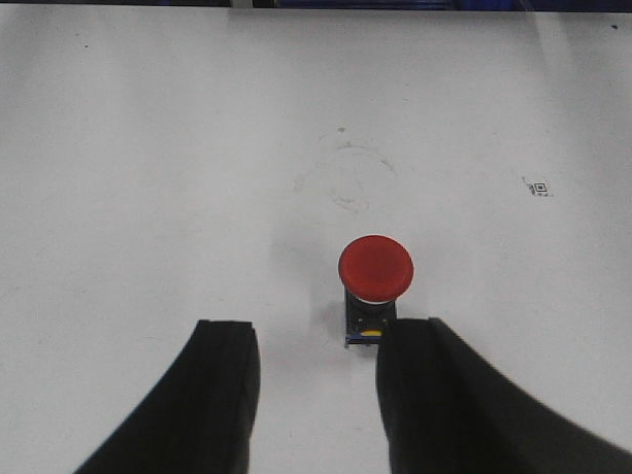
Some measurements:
Tell me the distance from the camera to point (x=53, y=177). Approx. 37.4 cm
From the camera's point of view, is point (x=281, y=61) or point (x=519, y=340) farther away? Point (x=281, y=61)
Is point (x=285, y=144) further away from the camera than point (x=355, y=346)? Yes
How far does point (x=306, y=241) lie from the point of view of this shot? Approx. 35.0 cm
depth of point (x=541, y=295) Approx. 33.1 cm
Measure how far point (x=285, y=144) and point (x=355, y=346) are from each other. Approx. 16.8 cm
